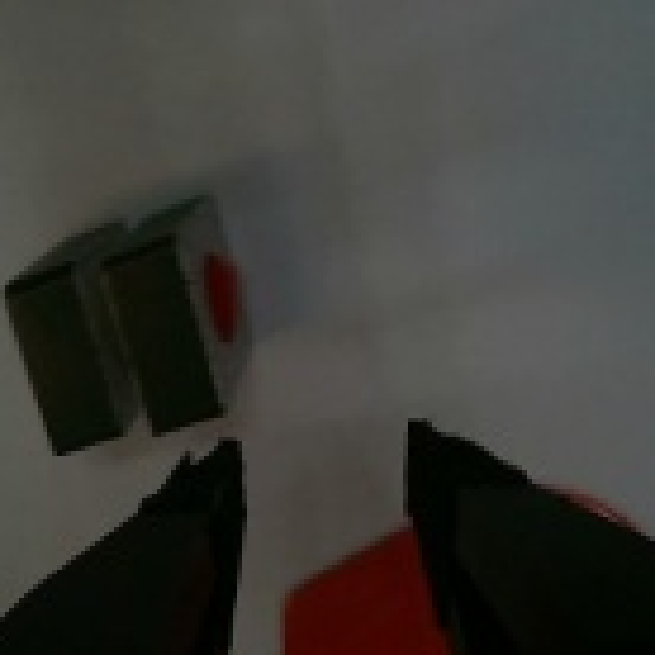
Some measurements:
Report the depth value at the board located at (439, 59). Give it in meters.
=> Close to 0.191 meters.
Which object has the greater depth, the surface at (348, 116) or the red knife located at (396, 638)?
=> The red knife located at (396, 638).
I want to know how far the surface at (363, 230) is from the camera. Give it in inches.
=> Approximately 8.0 inches.
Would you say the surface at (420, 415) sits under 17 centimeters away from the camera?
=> no
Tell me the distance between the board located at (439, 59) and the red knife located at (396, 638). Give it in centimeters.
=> Somewhere around 13.1 centimeters.
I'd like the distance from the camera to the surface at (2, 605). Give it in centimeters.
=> I'd say 24.7 centimeters.
